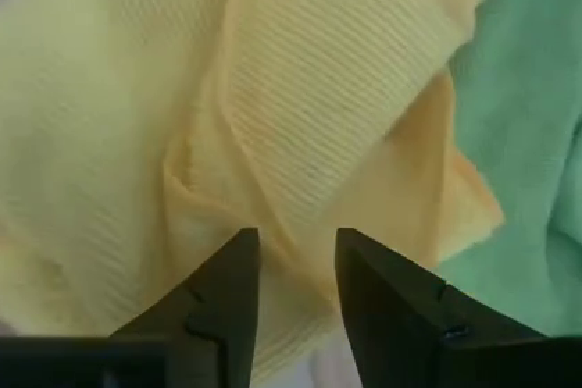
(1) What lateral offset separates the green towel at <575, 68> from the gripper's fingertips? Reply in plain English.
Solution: The lateral offset of the green towel at <575, 68> from the gripper fingertips is 10.7 cm right.
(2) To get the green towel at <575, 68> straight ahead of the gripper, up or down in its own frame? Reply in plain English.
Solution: For pointing at the green towel at <575, 68>, the required vertical shift in gripper coordinates is up.
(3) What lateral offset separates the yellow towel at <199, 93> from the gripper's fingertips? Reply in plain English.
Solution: The lateral offset of the yellow towel at <199, 93> from the gripper fingertips is 2.6 cm left.
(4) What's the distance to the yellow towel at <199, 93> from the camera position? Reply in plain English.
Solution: The estimated depth of the yellow towel at <199, 93> from the camera is 12.1 cm.
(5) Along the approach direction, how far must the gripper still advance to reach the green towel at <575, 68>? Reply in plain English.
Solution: The forward offset of the green towel at <575, 68> from the gripper's fingertips along the approach axis is 7.2 cm.
